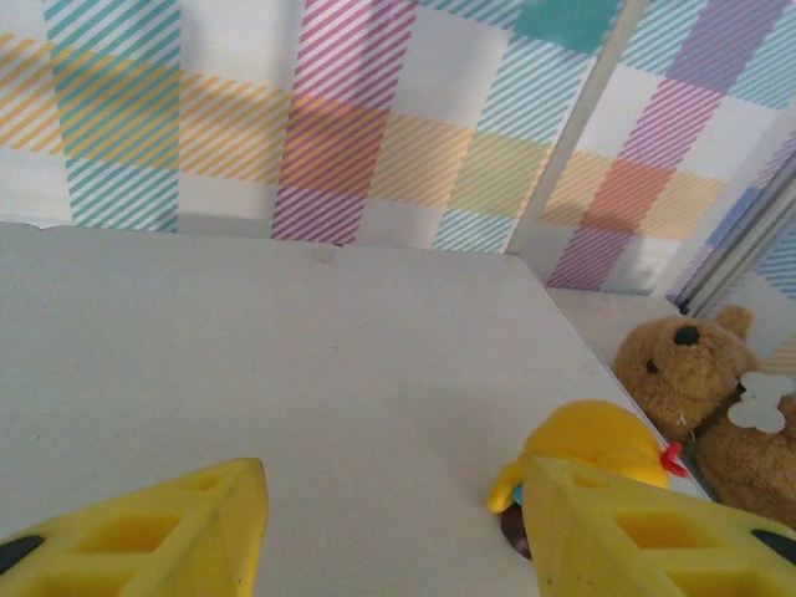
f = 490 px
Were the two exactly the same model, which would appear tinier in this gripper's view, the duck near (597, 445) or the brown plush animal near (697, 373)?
The brown plush animal.

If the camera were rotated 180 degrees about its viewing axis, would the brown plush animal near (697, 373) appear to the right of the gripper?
No.

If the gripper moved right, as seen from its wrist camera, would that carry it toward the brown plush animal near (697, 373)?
Yes.

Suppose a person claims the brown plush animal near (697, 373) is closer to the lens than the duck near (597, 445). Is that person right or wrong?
Wrong.

